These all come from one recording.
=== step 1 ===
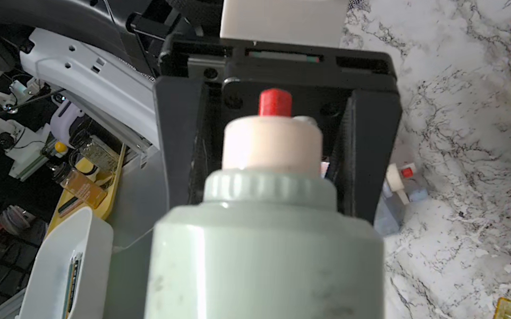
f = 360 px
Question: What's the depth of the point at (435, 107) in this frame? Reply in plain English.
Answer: The distance from the camera to the point at (435, 107) comes out to 45.2 cm.

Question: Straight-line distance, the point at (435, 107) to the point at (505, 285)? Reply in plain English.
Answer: Taking depth into account, the point at (435, 107) and the point at (505, 285) are 21.7 cm apart.

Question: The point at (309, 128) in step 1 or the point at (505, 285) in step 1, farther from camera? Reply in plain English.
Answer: Ranking the point at (309, 128) in step 1 and the point at (505, 285) in step 1 by depth, the farther comes out as the point at (505, 285) in step 1.

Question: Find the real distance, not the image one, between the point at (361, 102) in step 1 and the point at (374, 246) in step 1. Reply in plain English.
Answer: Going straight from the point at (361, 102) in step 1 to the point at (374, 246) in step 1 covers 7.8 cm.

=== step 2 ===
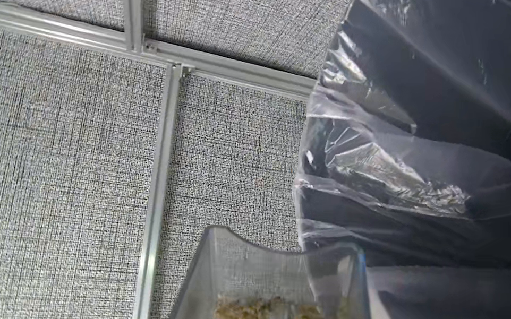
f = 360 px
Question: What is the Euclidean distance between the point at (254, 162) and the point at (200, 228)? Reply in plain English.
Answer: The point at (254, 162) and the point at (200, 228) sit about 19.0 cm from each other.

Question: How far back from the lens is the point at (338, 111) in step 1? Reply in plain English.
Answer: Seen from the camera, the point at (338, 111) in step 1 lies at a depth of 14.9 cm.

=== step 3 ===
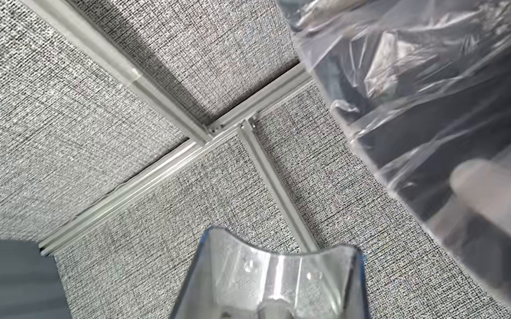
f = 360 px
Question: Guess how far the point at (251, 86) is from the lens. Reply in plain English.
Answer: The point at (251, 86) sits 82.2 cm from the camera.

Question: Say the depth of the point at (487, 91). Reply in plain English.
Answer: The distance from the camera to the point at (487, 91) is 17.9 cm.

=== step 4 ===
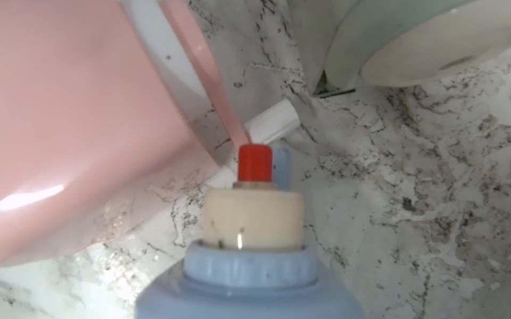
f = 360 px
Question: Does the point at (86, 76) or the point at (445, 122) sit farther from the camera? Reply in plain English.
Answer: For the point at (86, 76) versus the point at (445, 122), the deeper object is the point at (445, 122).

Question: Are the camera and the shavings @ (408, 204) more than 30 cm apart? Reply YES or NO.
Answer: NO.

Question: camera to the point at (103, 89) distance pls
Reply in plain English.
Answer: The point at (103, 89) is at a depth of 8.1 cm.

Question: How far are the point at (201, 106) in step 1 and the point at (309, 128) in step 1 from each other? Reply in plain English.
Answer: The estimated distance from the point at (309, 128) in step 1 to the point at (201, 106) in step 1 is 6.6 cm.

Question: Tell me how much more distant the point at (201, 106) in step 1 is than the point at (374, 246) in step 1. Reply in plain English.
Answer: The depth gap between the point at (374, 246) in step 1 and the farther point at (201, 106) in step 1 is 6.5 cm.

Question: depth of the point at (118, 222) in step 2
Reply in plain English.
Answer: The point at (118, 222) in step 2 sits 73.5 cm from the camera.

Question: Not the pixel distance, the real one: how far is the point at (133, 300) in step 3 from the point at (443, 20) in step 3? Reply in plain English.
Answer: The distance of the point at (133, 300) in step 3 from the point at (443, 20) in step 3 is about 82.6 cm.

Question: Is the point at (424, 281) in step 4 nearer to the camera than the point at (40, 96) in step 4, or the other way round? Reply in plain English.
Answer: Between the point at (40, 96) in step 4 and the point at (424, 281) in step 4, the lens is nearest to the point at (40, 96) in step 4.

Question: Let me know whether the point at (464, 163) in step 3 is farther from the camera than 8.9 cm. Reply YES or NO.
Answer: YES.

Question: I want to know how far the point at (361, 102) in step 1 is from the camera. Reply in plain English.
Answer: Relative to the camera, the point at (361, 102) in step 1 sits at a depth of 14.3 cm.

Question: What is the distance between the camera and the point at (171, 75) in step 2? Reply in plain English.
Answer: The range from the camera to the point at (171, 75) in step 2 is 81.2 cm.

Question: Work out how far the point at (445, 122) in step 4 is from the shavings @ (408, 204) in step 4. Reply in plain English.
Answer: The point at (445, 122) in step 4 and the shavings @ (408, 204) in step 4 sit about 3.9 cm from each other.

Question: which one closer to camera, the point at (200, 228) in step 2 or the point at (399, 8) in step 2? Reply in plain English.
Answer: Of the point at (399, 8) in step 2 and the point at (200, 228) in step 2, the one nearer the lens is the point at (399, 8) in step 2.

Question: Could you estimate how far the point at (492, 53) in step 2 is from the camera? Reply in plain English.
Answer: Along the camera's viewing axis, the point at (492, 53) in step 2 is 22.7 cm out.

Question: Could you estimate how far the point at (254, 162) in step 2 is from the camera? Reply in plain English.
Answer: From where the picture was taken, the point at (254, 162) in step 2 is about 84.2 cm away.

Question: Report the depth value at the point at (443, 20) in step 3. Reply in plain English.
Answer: The distance between the lens and the point at (443, 20) in step 3 is 17.9 cm.

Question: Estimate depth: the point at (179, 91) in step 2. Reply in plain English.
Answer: In camera coordinates, the point at (179, 91) in step 2 has a depth of 82.8 cm.

